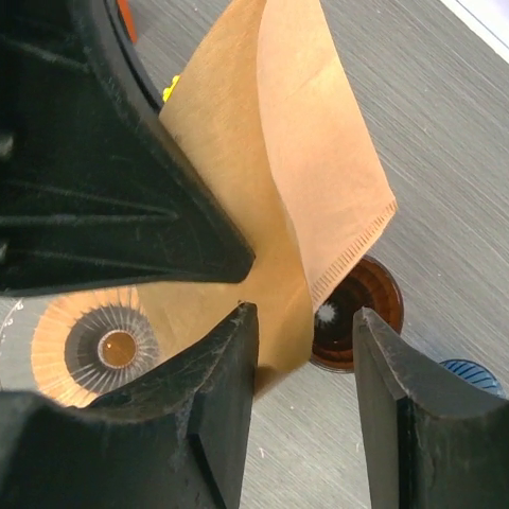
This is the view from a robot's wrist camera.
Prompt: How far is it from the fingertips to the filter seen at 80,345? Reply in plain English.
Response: From the fingertips, the distance to the filter seen at 80,345 comes to 221 mm.

